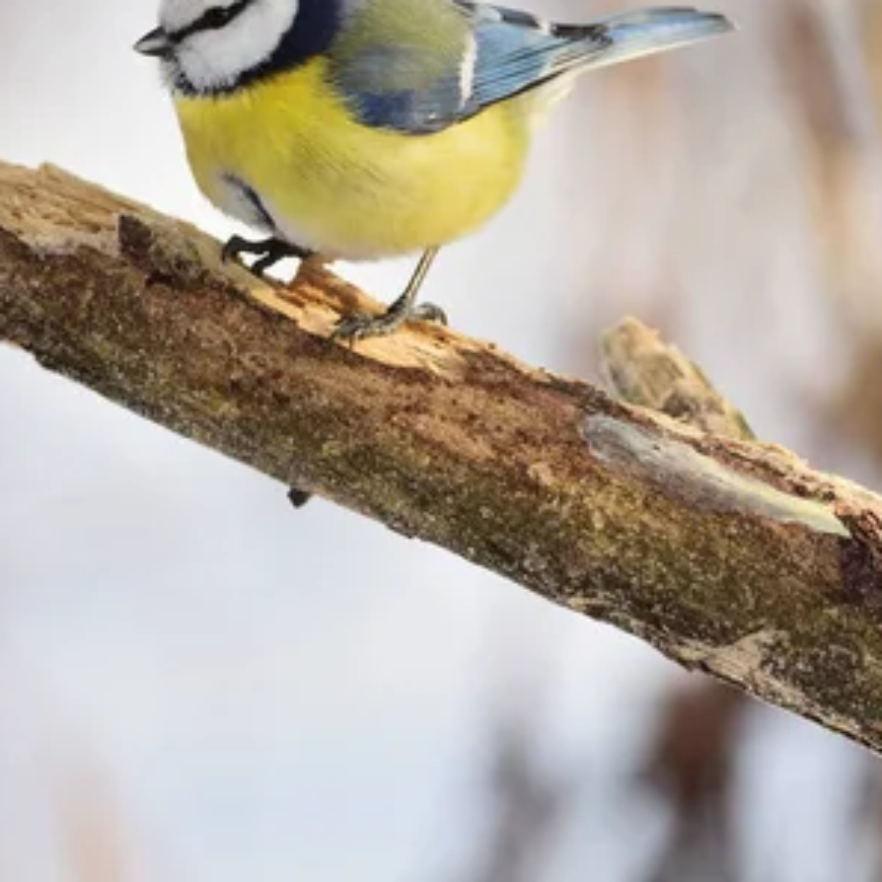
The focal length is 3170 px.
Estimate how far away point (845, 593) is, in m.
0.531
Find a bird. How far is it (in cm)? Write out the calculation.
Position in the image: (362, 99)
Edges: (167, 87), (723, 34)
Apparent span = √((723 − 167)² + (87 − 34)²) = 559 px
True span ≈ 10.7 cm
Depth = focal length × true span / apparent span = 3170 × 10.7 / 559 = 60.7 cm
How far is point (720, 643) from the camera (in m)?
0.535
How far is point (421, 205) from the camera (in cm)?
60.3
